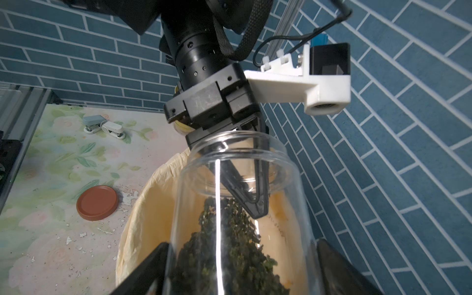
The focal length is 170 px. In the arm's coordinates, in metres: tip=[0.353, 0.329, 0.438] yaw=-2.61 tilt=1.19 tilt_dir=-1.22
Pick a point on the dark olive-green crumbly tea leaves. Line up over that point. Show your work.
Dark olive-green crumbly tea leaves: pixel (230, 245)
Going straight down, the gripper lands at: (239, 247)
Gap right in the image ≈ -0.016 m
Gap up in the image ≈ -0.006 m
Image right, in the arm's axes = (cos(yaw), sin(yaw)) = (cos(-2.61), sin(-2.61)) = (-0.862, -0.507)
Image up, in the arm's axes = (-sin(yaw), cos(yaw)) = (0.507, -0.862)
Move = gap right × image right + gap up × image up = -0.016 × (-0.862, -0.507) + (-0.006) × (0.507, -0.862) = (0.011, 0.013) m
Target = tip + move = (0.353, 0.329) + (0.011, 0.013) = (0.364, 0.342) m
Length of the move = √(0.011² + 0.013²) = 0.017 m
Lined up to begin with (within 0.02 m)? 0.017 < 0.02, so yes
